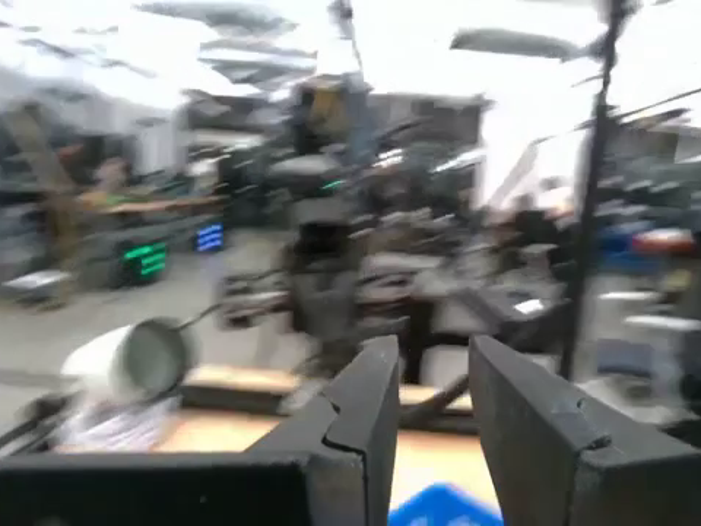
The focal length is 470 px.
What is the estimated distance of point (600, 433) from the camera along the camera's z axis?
59mm

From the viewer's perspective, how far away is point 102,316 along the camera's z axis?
12.724 ft

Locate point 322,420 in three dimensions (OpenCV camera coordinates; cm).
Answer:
(-0.4, 2.2, 6.7)

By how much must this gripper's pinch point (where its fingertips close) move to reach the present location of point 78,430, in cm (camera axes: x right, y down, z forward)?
(-37.7, 20.1, 54.1)

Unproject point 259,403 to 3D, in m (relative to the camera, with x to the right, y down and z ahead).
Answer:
(-0.148, 0.231, 0.788)

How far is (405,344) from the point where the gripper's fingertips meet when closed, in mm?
1105

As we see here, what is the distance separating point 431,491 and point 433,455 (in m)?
0.445

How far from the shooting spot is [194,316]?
156.72 inches

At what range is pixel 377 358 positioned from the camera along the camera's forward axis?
93 millimetres

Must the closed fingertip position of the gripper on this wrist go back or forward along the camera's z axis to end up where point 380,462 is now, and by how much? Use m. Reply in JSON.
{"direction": "back", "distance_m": 0.034}

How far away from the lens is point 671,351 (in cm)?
195.0

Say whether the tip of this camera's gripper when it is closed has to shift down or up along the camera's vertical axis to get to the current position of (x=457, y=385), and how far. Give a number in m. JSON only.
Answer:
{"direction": "down", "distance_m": 0.176}

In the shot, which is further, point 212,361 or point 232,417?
point 212,361

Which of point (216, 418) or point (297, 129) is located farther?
point (297, 129)

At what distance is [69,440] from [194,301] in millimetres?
3860

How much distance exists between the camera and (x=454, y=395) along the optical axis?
74.7 centimetres

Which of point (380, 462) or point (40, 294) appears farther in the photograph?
point (40, 294)

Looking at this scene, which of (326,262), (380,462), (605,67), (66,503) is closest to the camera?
(66,503)

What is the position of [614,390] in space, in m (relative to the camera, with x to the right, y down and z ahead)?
(1.164, 0.565, 1.983)

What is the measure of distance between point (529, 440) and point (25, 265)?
523.0cm

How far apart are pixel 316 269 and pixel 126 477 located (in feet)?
1.306

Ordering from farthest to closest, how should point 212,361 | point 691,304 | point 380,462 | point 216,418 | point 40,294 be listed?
point 40,294, point 212,361, point 691,304, point 216,418, point 380,462

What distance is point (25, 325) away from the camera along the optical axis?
3.555m

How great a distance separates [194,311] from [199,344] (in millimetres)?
788

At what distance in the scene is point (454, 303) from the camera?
1376 millimetres

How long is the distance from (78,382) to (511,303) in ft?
3.365

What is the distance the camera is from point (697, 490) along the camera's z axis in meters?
0.037
